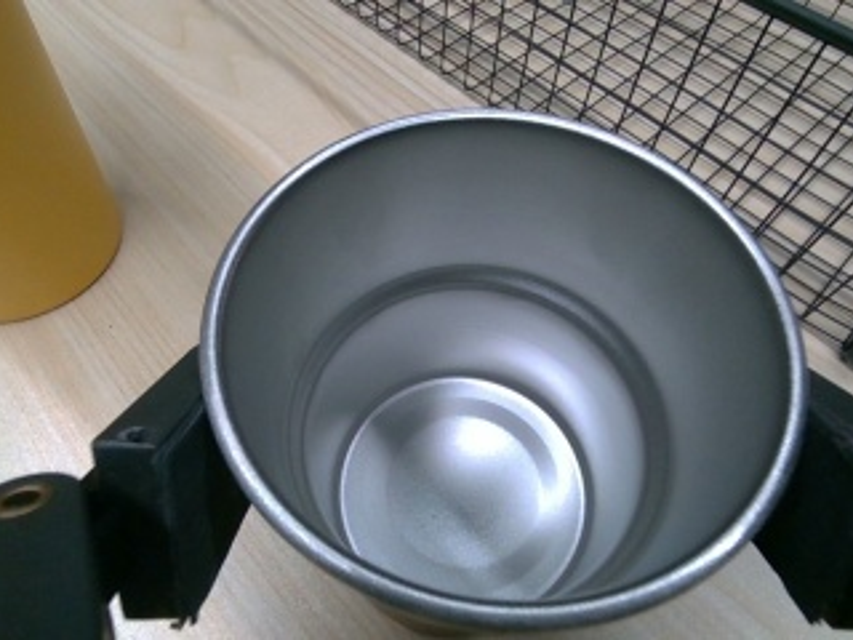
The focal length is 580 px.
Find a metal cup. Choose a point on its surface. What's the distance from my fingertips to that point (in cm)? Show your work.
Where the fingertips would meet: at (469, 353), depth ≈ 11.2 cm
Metal cup: at (505, 356), depth ≈ 12.4 cm
Ahead = object depth - fingertip depth = 12.4 - 11.2 = 1.2 cm
Right of the fingertips ≈ 0.9 cm
Down from the fingertips ≈ 0.1 cm
Total distance = √(ahead² + right² + down²) = √(1.2² + 0.9² + 0.1²) = 1.5 cm
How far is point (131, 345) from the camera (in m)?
0.17
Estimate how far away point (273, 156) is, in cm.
21.0
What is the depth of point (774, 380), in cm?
7.2
